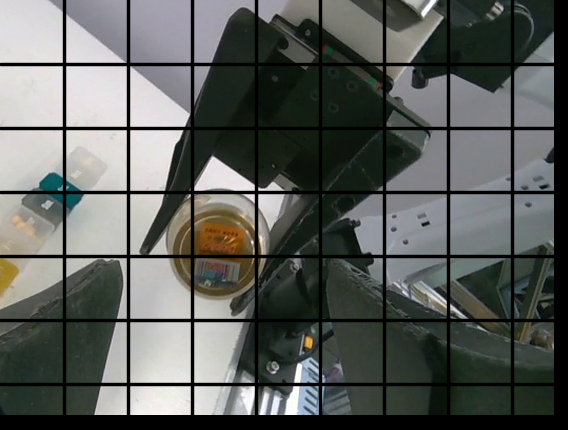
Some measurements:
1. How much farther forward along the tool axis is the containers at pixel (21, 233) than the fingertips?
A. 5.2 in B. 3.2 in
A.
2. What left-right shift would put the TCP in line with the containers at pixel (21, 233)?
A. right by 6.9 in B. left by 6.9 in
B.
